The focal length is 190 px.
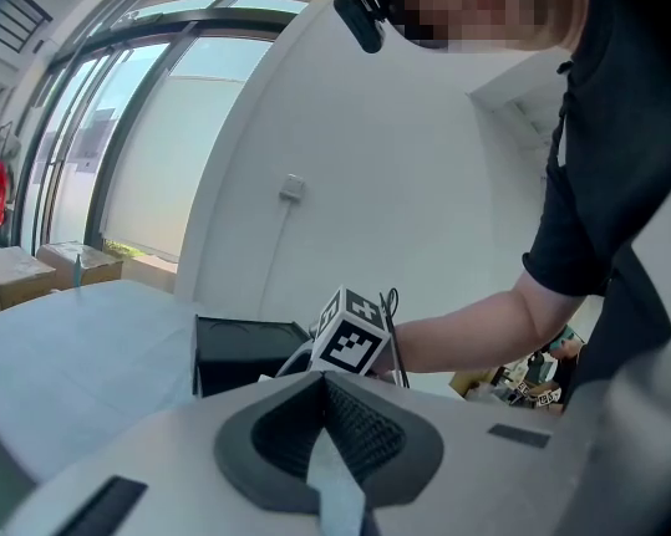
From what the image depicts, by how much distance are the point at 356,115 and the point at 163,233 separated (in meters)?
1.28

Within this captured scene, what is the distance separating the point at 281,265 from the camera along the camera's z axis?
2.482ft

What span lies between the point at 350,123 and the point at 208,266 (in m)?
0.89

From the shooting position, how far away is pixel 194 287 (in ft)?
2.17

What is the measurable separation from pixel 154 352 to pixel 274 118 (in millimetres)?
932

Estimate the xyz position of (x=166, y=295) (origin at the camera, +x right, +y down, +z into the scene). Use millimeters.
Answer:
(-597, 88, 512)

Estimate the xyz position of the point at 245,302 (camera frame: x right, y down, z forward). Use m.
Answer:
(-0.379, 0.146, 0.733)

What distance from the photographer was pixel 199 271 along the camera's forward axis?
26.49 inches

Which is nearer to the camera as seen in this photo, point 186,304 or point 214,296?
point 186,304

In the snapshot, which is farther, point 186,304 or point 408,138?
point 408,138

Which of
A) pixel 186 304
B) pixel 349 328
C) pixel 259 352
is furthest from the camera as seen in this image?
pixel 186 304

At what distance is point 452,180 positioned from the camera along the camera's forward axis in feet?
3.00

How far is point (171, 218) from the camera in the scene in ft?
2.97

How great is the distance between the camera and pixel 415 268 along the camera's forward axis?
0.91m

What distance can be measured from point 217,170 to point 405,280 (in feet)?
3.19

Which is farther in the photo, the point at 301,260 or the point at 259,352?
the point at 301,260

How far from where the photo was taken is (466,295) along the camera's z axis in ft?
3.35

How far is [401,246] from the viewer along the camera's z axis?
87.6 centimetres

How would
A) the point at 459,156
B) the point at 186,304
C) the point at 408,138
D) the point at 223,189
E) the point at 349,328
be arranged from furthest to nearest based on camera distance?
the point at 459,156 → the point at 408,138 → the point at 223,189 → the point at 186,304 → the point at 349,328

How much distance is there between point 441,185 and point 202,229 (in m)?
1.15

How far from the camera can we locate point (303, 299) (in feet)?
2.59

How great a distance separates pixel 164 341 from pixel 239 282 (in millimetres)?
429

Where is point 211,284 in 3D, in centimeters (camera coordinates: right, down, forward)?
(-52.2, 6.2, 69.0)
